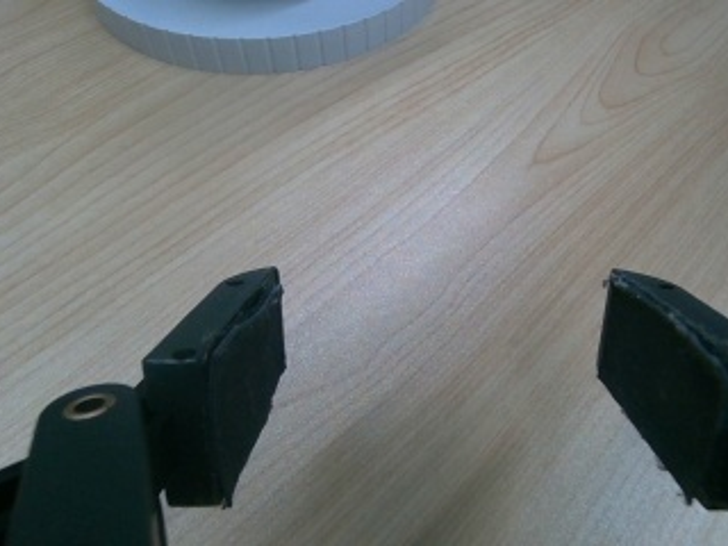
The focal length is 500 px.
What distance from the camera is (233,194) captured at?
171 mm

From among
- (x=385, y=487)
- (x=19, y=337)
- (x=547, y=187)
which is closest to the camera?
(x=385, y=487)

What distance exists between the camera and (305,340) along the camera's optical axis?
0.14 m

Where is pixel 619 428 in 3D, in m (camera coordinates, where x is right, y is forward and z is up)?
(0.069, 0.128, -0.042)

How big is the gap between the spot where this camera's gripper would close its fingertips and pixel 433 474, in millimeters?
44

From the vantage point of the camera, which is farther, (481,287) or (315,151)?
(315,151)

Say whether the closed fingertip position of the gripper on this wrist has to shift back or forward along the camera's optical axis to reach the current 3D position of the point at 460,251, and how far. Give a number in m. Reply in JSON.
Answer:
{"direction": "forward", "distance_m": 0.045}

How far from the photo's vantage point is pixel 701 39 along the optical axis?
8.46 inches

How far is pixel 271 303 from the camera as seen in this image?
0.09m

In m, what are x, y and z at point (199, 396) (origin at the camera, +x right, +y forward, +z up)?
(-0.022, 0.069, -0.017)

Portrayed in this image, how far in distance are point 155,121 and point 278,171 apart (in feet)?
0.18

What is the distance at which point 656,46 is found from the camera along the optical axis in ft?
0.70

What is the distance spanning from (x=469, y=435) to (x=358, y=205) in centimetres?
8.2

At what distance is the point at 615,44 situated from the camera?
21.4 cm

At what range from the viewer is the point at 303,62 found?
0.667ft

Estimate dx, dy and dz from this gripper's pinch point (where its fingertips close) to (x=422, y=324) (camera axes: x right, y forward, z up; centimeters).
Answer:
(0.0, 3.2, -0.7)

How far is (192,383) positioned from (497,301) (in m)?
0.10

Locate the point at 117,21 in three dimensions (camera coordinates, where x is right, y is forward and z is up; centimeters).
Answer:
(-10.0, 20.7, 10.3)

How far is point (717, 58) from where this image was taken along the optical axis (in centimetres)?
20.8

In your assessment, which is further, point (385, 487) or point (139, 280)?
point (139, 280)

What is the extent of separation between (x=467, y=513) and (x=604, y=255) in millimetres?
92

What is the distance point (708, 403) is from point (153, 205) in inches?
6.38

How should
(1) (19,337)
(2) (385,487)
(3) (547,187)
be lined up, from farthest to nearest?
(3) (547,187), (1) (19,337), (2) (385,487)

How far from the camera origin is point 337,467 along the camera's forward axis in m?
0.12

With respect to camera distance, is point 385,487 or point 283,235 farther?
point 283,235

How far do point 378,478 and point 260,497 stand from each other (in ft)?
0.10

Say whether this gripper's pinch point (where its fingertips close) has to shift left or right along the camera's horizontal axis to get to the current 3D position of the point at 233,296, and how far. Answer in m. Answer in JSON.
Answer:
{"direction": "left", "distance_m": 0.039}
